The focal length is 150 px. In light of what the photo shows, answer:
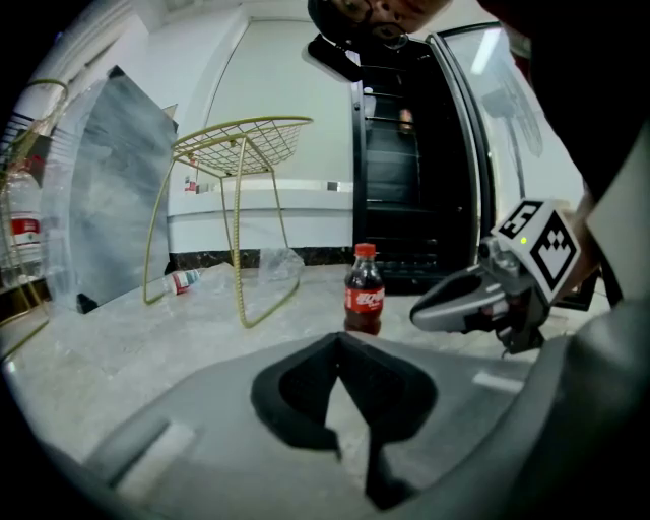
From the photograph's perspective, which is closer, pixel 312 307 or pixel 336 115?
pixel 312 307

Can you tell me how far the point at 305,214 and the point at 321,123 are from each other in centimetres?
72.1

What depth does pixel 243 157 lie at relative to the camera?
0.928ft

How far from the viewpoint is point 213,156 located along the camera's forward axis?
71.5 cm

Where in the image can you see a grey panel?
(118, 192)

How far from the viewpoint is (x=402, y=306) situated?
346 millimetres

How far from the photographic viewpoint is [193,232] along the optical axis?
0.61 m

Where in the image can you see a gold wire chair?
(238, 153)

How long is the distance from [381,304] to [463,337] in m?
0.18

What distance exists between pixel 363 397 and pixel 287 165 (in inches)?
42.24

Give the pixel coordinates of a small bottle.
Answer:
(183, 282)

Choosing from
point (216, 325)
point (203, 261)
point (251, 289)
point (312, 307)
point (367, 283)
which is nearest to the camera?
point (367, 283)

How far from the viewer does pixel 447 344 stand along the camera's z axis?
7.75 inches

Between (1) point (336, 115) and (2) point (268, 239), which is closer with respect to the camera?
(2) point (268, 239)

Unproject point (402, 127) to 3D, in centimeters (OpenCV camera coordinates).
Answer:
(32.5, -60.0, 54.4)

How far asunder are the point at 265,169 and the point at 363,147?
371 mm

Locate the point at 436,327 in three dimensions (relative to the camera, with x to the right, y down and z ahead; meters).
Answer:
(0.103, 0.070, 0.126)

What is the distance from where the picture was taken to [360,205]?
0.37 meters

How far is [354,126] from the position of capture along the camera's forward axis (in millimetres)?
338

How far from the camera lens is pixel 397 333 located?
0.25 m
